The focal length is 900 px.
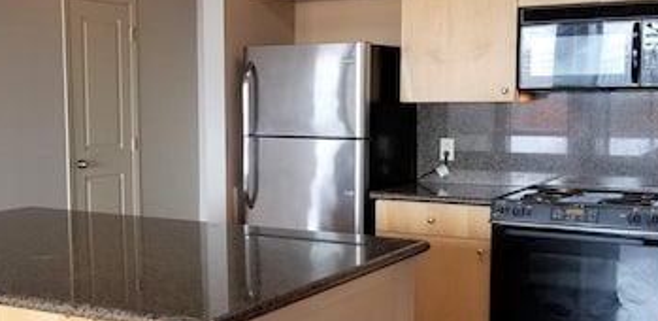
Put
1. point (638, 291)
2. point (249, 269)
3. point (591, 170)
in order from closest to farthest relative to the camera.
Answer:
1. point (249, 269)
2. point (638, 291)
3. point (591, 170)

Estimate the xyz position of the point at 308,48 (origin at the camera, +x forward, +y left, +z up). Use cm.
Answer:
(443, 10, 55)

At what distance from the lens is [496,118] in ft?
14.8

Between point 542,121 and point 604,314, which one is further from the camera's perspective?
point 542,121

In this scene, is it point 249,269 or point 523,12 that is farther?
point 523,12

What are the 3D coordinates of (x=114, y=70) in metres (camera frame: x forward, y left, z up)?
(5.53, 1.34, 0.56)

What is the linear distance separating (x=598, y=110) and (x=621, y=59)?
447 mm

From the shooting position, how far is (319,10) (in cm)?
515

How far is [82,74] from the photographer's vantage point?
5.29 m

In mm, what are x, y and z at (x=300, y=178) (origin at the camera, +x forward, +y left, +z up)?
(4504, 143, -90)

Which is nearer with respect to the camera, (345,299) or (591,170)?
(345,299)

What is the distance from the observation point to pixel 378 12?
196 inches

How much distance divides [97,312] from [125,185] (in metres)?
3.97

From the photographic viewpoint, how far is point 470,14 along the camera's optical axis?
13.7 ft

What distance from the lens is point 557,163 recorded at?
4383mm

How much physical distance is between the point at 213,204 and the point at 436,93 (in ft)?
4.43

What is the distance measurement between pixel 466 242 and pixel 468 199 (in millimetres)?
191

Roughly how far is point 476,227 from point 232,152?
1.43 meters

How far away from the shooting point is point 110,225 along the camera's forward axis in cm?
284

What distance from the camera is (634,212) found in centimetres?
360

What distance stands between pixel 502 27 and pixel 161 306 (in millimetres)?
2721

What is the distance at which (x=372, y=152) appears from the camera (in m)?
4.36

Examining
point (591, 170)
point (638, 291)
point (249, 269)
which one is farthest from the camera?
point (591, 170)
